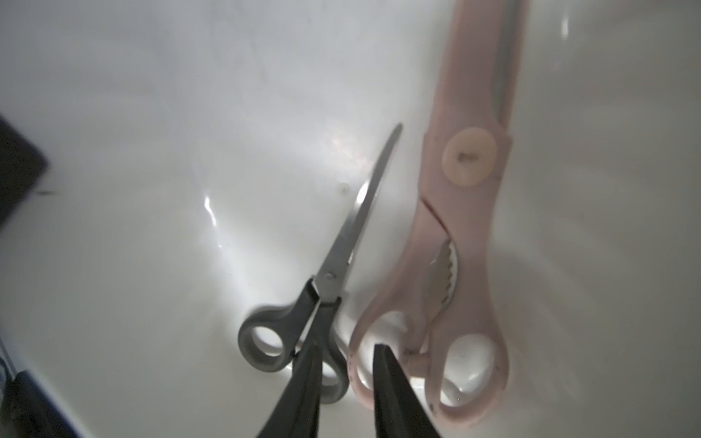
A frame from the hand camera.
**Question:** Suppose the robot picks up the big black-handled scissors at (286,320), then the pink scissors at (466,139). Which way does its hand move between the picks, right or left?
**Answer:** right

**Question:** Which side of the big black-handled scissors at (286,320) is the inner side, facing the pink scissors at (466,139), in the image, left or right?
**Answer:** right

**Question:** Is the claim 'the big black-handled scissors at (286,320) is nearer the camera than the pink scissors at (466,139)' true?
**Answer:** no

